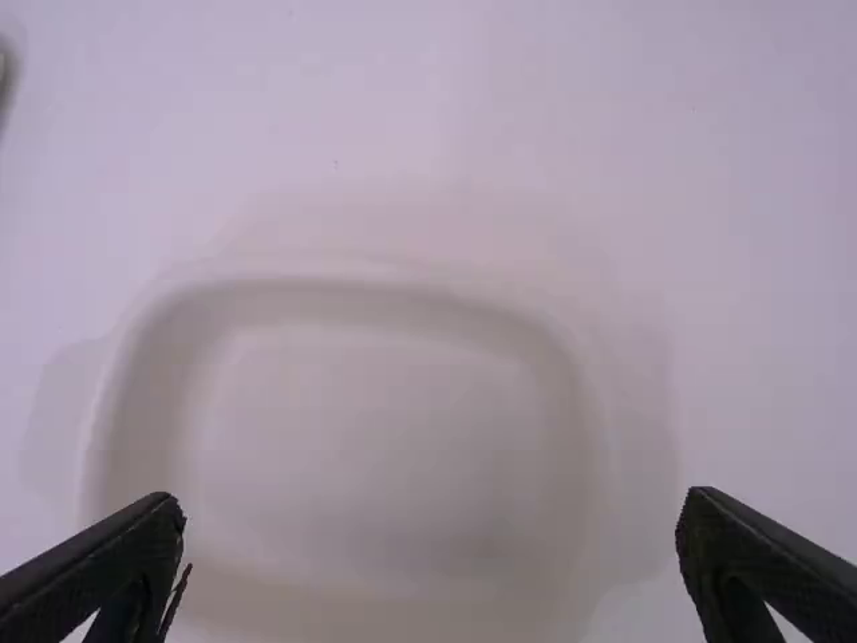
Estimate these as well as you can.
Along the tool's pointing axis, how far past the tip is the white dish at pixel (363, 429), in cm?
~11.4 centimeters

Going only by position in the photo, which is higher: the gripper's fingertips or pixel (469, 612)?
The gripper's fingertips

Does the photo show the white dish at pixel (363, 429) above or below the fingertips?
Above

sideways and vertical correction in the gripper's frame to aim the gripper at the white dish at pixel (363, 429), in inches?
Left 1.2 inches / down 2.6 inches

